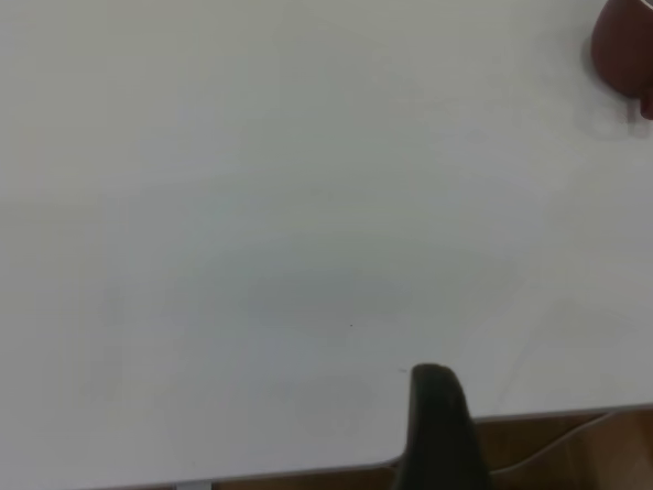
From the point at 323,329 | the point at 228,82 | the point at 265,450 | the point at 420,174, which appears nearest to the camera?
the point at 265,450

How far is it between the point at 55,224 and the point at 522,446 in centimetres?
95.1

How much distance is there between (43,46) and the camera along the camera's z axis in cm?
61.4

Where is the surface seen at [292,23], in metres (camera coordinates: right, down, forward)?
(-0.031, -0.202, 0.621)

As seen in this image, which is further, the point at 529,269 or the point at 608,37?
the point at 608,37

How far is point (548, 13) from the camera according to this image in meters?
0.621

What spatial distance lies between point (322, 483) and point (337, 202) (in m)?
0.765

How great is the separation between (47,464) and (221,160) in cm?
26.1

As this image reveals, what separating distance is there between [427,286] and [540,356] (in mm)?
93

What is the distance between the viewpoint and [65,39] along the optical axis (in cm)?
61.8

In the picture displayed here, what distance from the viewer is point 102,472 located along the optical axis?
1.471ft

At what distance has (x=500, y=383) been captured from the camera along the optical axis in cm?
47.1

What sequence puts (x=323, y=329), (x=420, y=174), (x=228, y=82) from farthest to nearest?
(x=228, y=82), (x=420, y=174), (x=323, y=329)

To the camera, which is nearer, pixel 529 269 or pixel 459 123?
pixel 529 269

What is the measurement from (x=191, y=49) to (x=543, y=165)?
0.322 m

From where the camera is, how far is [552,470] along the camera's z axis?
1183mm

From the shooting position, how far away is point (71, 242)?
52.4 cm

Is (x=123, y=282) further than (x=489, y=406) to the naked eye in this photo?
Yes

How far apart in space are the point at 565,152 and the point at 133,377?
37.9cm

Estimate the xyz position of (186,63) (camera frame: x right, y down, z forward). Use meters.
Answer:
(-0.124, -0.161, 0.602)

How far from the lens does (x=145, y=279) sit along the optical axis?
0.510m

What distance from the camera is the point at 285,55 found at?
0.605m

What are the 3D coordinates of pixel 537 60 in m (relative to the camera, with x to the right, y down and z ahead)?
(0.185, -0.162, 0.598)
